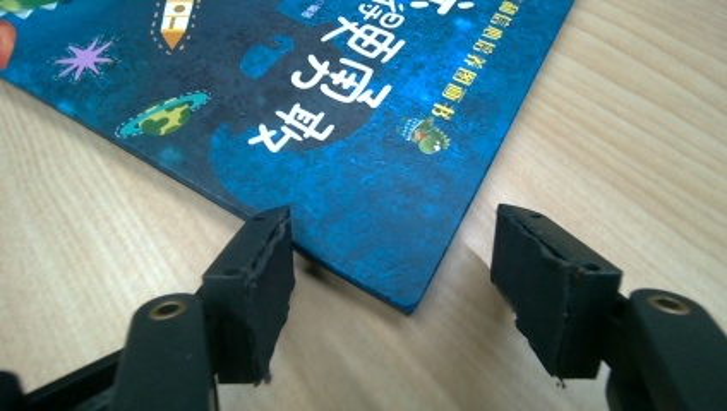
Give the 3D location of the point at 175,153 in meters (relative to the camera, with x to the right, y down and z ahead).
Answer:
(-0.054, -0.015, 0.107)

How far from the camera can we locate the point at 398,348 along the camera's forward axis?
0.098 meters

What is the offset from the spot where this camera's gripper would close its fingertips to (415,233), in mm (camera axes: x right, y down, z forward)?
(4, 1, -18)

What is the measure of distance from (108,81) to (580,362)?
0.506ft

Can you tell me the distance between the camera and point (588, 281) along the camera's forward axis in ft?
0.199

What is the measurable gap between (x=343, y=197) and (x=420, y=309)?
0.123 ft

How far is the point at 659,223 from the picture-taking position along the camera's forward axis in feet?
0.380

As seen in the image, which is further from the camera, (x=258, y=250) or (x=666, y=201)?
(x=666, y=201)

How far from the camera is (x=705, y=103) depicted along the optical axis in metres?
0.140

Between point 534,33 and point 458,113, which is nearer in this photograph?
point 458,113

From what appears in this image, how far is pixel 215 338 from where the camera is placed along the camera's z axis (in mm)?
64

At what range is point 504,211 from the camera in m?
0.086

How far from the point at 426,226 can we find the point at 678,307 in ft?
0.167

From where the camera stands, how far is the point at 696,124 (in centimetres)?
13.5

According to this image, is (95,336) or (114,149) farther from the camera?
(114,149)

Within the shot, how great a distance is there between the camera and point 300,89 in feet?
0.397

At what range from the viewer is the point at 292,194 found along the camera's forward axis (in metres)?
0.099

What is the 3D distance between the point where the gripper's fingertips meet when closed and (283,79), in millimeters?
61

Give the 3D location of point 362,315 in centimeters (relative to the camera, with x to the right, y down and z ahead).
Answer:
(0.0, 3.0, 10.2)

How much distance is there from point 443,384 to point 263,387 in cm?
4.6

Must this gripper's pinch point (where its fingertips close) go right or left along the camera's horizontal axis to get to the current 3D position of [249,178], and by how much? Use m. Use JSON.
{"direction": "left", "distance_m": 0.040}

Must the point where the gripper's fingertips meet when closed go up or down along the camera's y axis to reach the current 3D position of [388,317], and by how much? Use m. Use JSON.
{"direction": "down", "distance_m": 0.024}

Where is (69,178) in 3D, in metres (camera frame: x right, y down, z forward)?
(-0.098, -0.009, 0.123)

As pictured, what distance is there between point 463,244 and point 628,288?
50 mm

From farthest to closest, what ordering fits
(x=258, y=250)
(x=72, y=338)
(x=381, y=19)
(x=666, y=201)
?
1. (x=381, y=19)
2. (x=666, y=201)
3. (x=72, y=338)
4. (x=258, y=250)

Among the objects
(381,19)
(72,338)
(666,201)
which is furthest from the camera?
(381,19)

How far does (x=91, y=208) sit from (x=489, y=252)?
12.5 centimetres
